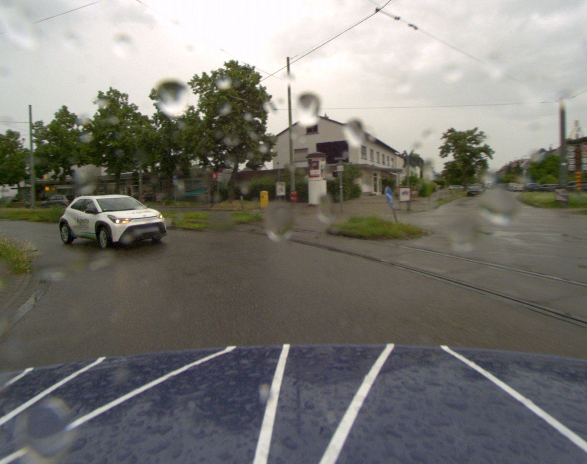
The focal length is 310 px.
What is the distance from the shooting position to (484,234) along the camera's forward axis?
392 inches

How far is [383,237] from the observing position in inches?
356

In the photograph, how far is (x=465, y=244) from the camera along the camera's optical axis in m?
8.28

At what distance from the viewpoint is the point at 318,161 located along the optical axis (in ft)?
74.4

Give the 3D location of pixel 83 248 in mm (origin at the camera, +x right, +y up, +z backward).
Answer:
(-6539, -498, -9541)

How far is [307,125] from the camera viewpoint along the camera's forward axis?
32.6m

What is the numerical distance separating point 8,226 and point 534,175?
87.8 metres

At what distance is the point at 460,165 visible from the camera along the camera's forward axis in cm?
5469

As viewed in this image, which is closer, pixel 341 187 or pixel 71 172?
pixel 341 187

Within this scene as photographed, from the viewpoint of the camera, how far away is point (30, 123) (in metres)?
37.0

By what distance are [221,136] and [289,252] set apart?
1907cm

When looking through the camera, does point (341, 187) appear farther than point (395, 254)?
Yes

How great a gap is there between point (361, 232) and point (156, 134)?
23.4 meters

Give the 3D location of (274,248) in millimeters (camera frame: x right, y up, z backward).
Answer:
(-561, -413, -8694)

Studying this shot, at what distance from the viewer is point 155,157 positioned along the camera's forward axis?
27.4 m

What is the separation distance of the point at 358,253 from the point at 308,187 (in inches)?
824

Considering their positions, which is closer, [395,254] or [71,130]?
[395,254]

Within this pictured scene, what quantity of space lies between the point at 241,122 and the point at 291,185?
788 cm

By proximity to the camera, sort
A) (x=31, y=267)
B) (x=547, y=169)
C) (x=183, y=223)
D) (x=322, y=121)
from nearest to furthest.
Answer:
(x=31, y=267), (x=183, y=223), (x=322, y=121), (x=547, y=169)

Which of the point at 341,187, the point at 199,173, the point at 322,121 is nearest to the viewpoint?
the point at 341,187

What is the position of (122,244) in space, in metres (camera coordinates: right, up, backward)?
(-4.62, -0.30, -8.28)

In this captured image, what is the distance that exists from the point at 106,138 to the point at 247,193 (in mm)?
15814

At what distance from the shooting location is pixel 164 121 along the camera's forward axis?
1139 inches
